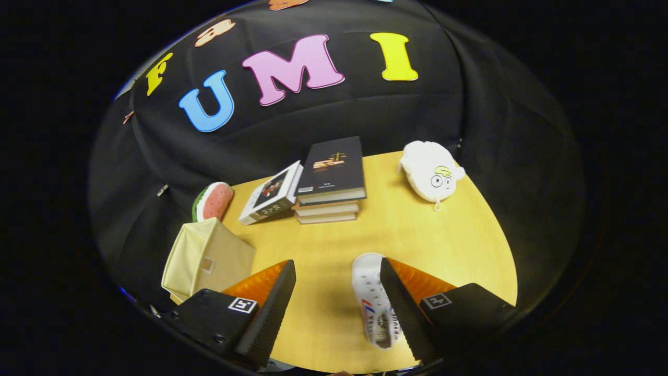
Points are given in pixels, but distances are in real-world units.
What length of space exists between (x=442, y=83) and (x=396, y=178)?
1.982 ft

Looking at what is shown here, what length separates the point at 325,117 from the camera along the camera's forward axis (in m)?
0.662

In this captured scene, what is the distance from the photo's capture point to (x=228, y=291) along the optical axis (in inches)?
2.96

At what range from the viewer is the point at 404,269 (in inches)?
4.44

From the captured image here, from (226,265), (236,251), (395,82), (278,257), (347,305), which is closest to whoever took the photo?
(347,305)

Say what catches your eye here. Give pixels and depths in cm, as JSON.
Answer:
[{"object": "watermelon-slice toy", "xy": [213, 201], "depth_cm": 56.7}, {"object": "white shoe", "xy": [374, 300], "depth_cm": 22.9}, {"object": "yellow table", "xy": [418, 230], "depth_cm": 35.9}, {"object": "white book", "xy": [272, 194], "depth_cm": 46.9}, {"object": "pale yellow fabric storage box", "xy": [206, 258], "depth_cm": 25.8}, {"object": "white plush toy", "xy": [432, 171], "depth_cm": 36.2}]

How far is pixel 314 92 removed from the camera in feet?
1.866

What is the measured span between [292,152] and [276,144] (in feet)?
0.292

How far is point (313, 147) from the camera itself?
58.7cm

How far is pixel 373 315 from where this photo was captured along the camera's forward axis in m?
0.206

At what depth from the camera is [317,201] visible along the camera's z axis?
0.404 m

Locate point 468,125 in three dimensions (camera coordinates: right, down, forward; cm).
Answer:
(68.8, -41.8, 63.5)

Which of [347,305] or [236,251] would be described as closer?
[347,305]

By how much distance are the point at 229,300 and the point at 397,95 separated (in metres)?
0.825

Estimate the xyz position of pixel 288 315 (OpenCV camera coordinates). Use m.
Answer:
(-0.110, 0.306, 0.273)

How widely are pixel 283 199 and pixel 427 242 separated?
0.360 metres

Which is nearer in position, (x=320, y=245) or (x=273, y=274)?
(x=273, y=274)

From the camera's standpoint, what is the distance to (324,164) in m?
0.465
